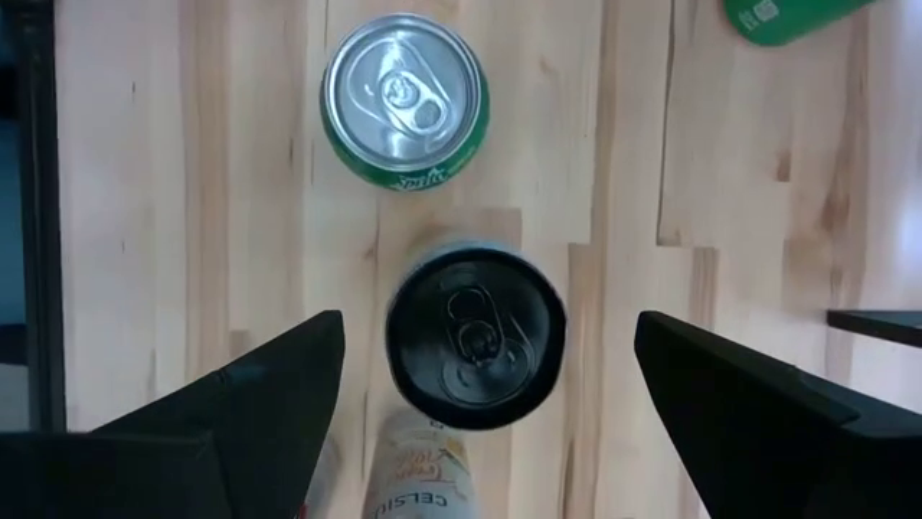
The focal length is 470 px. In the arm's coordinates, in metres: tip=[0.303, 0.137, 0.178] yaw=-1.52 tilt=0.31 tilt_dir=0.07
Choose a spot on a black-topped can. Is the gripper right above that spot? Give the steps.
Black-topped can: pixel (476, 335)
Spot straight below the gripper: (493, 313)
Gap right in the image ≈ -0.005 m
Gap up in the image ≈ -0.007 m
Image right, in the arm's axes = (cos(yaw), sin(yaw)) = (cos(-1.52), sin(-1.52)) = (0.051, -0.999)
Image up, in the arm's axes = (-sin(yaw), cos(yaw)) = (0.999, 0.051)
Move = gap right × image right + gap up × image up = -0.005 × (0.051, -0.999) + (-0.007) × (0.999, 0.051) = (-0.007, 0.005) m
Target = tip + move = (0.303, 0.137) + (-0.007, 0.005) = (0.296, 0.142) m
Distance to move = √((-0.007)² + 0.005²) = 0.009 m
Lined up (within 0.02 m)? 0.009 < 0.02, so yes
